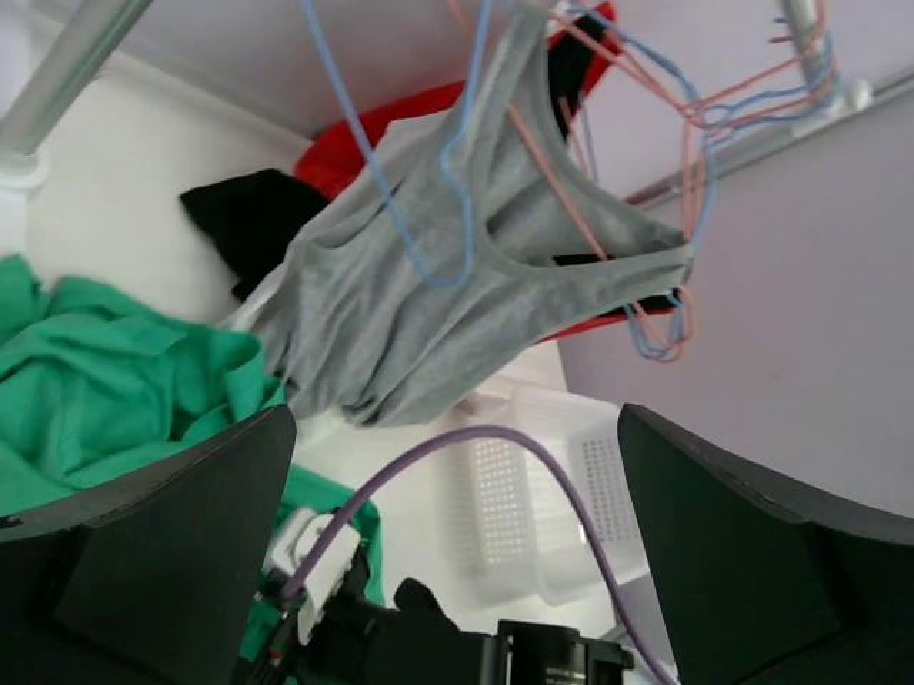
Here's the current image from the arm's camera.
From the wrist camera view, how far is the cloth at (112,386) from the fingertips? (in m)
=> Approximately 0.352 meters.
